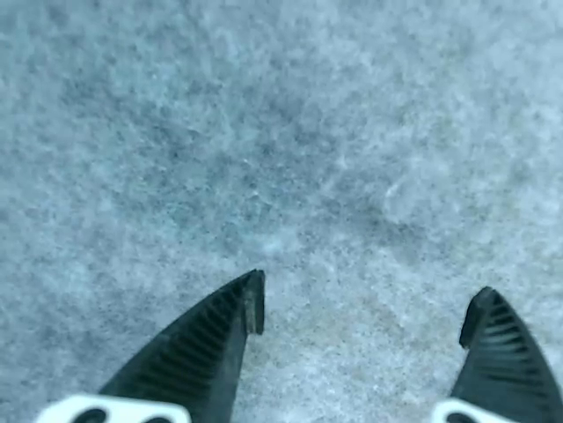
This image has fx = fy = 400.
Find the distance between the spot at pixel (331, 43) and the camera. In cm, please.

10.6 centimeters.

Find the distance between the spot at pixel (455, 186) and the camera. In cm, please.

11.6 centimeters.

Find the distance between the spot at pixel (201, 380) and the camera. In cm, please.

8.2 centimeters.

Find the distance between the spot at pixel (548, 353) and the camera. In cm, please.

13.2 centimeters.

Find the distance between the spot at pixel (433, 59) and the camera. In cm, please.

10.8 centimeters.

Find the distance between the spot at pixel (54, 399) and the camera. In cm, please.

12.9 centimeters.

